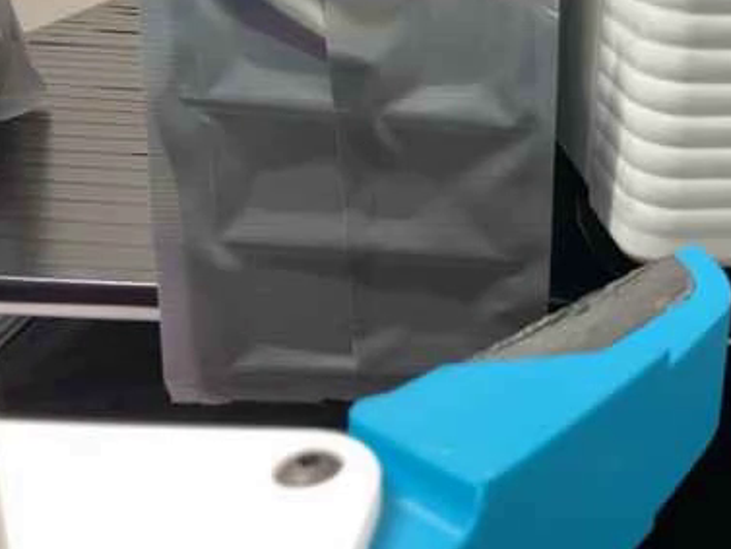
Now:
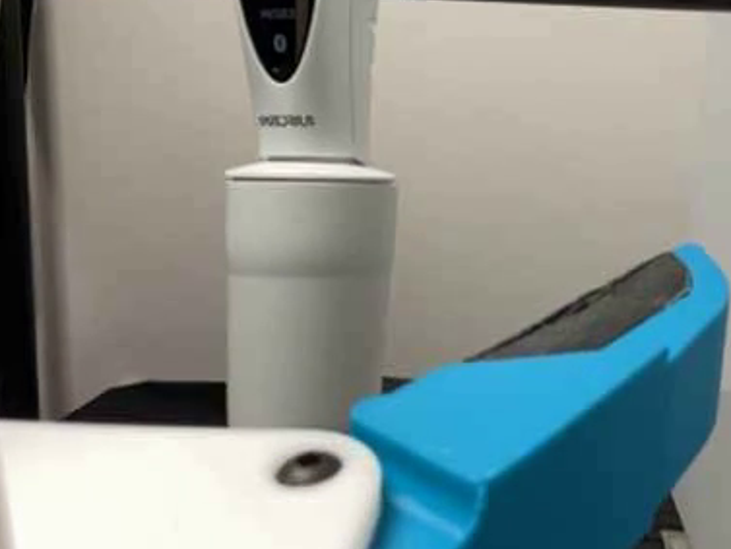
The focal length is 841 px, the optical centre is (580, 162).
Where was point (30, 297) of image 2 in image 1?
out of view
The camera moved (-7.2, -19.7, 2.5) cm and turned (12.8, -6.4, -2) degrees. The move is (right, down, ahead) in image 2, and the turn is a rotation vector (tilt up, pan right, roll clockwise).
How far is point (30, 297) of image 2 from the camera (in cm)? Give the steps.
In image 1: out of view, so can't triangulate
Depth ≈ 94.0 cm
